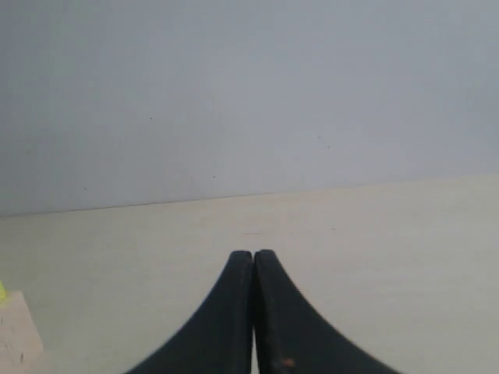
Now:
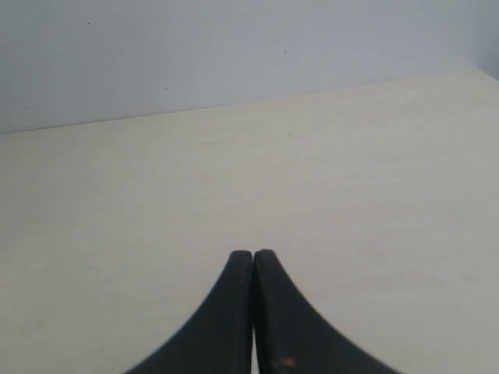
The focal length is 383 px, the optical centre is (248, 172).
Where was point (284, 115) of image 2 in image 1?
[328, 208]
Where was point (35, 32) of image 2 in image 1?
[105, 123]
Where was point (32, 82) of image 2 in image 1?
[96, 166]
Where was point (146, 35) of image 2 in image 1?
[202, 129]
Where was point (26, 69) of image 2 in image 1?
[92, 154]
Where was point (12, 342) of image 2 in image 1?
out of view
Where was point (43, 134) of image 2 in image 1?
[99, 213]
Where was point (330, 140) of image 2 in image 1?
[376, 238]
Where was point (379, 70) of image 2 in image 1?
[423, 168]
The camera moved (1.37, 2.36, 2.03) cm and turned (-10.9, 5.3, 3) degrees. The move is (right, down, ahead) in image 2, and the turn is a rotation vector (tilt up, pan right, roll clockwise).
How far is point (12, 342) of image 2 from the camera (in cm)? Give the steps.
Same point in image 1: out of view, so can't triangulate
Estimated depth ≈ 31.9 cm
